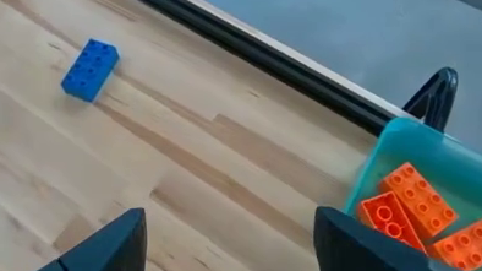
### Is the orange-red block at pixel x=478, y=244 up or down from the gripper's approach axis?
Down.

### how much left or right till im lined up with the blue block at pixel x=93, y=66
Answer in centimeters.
Left: 12.2 centimeters.

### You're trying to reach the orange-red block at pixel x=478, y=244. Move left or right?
Right.

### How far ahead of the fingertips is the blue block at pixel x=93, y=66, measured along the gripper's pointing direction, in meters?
0.332 meters.

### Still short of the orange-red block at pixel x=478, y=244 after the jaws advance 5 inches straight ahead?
Yep.

